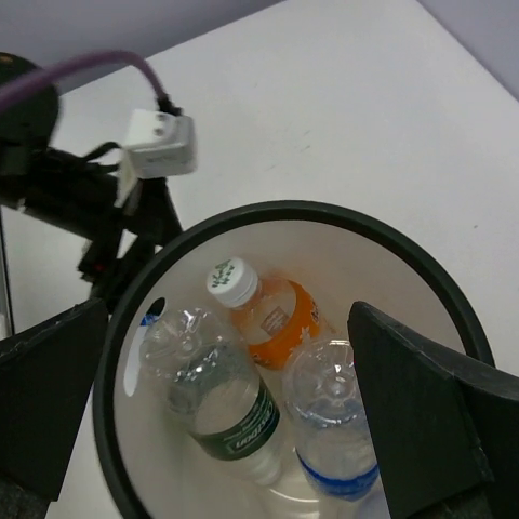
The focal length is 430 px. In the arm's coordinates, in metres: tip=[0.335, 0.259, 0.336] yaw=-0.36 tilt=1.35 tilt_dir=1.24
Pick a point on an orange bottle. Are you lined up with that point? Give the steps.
Orange bottle: pixel (274, 313)
Going straight down, the gripper lands at: (266, 387)
Error right in the picture: about 0.009 m
Error up in the picture: about 0.045 m
Picture right, in the arm's axes = (cos(yaw), sin(yaw)) = (cos(-0.36), sin(-0.36)) = (0.936, -0.352)
Picture up, in the arm's axes = (-sin(yaw), cos(yaw)) = (0.352, 0.936)
Move = error right * picture right + error up * picture up = 0.009 * (0.936, -0.352) + 0.045 * (0.352, 0.936) = (0.024, 0.039) m
Target = tip + move = (0.335, 0.259) + (0.024, 0.039) = (0.359, 0.298) m
Length of the move = sqrt(0.024^2 + 0.039^2) = 0.046 m
Lined up (within 0.02 m)? 0.046 >= 0.02, so no
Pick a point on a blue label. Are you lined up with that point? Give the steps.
Blue label: pixel (354, 489)
Going straight down, the gripper lands at: (266, 387)
Error right in the picture: about 0.053 m
Error up in the picture: about -0.060 m
Picture right, in the arm's axes = (cos(yaw), sin(yaw)) = (cos(-0.36), sin(-0.36)) = (0.936, -0.352)
Picture up, in the arm's axes = (-sin(yaw), cos(yaw)) = (0.352, 0.936)
Move = error right * picture right + error up * picture up = 0.053 * (0.936, -0.352) + (-0.060) * (0.352, 0.936) = (0.028, -0.075) m
Target = tip + move = (0.335, 0.259) + (0.028, -0.075) = (0.363, 0.184) m
Length of the move = sqrt(0.028^2 + (-0.075)^2) = 0.080 m
Lined up (within 0.02 m)? 0.080 >= 0.02, so no
